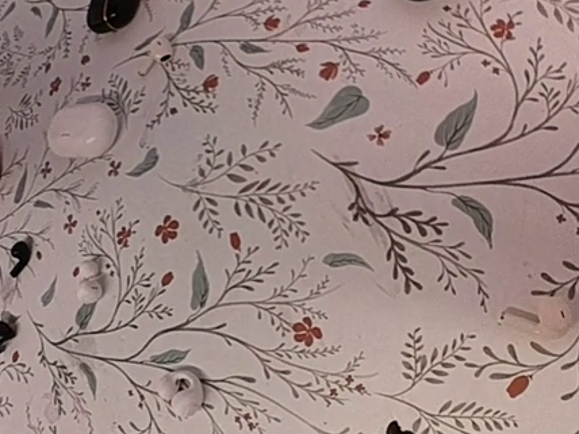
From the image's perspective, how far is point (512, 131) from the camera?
0.195 meters

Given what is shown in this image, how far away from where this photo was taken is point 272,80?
0.838 feet

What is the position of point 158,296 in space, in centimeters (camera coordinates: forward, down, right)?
(25.7, 4.6, -7.5)

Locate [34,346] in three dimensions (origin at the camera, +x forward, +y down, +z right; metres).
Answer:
(0.297, 0.097, -0.189)

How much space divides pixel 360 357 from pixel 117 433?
0.162m

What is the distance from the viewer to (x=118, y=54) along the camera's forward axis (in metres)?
0.322

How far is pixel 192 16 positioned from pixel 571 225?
0.872 ft

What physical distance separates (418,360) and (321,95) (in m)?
0.143

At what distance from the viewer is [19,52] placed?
39.9cm

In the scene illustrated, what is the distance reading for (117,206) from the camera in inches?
11.27

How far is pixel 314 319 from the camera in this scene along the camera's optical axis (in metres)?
0.216

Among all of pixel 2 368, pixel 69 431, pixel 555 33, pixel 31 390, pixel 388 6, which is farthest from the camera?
pixel 2 368

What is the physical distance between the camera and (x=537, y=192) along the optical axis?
0.607 ft

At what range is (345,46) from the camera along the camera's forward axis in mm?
241

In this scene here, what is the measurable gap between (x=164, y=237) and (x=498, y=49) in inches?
8.29

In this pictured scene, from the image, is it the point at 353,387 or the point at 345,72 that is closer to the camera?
the point at 353,387

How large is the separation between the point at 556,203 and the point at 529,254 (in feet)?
0.086

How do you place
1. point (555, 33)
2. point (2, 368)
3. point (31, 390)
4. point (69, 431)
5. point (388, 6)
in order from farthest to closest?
point (2, 368), point (31, 390), point (69, 431), point (388, 6), point (555, 33)

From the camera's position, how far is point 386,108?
0.223 m

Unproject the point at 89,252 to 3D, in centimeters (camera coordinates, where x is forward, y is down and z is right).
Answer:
(28.9, 2.3, -13.3)

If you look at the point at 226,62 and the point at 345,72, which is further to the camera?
the point at 226,62

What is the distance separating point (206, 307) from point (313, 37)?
0.533 feet
